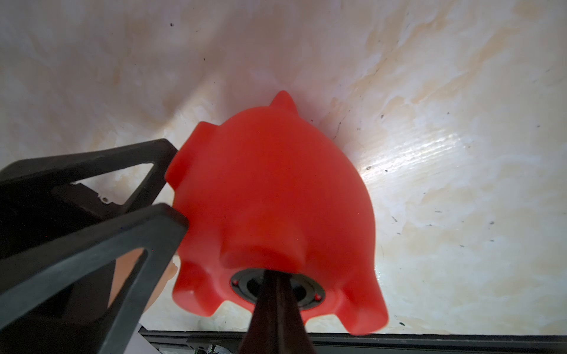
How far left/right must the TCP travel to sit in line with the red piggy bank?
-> left by 2 mm
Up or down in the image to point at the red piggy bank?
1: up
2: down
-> 1
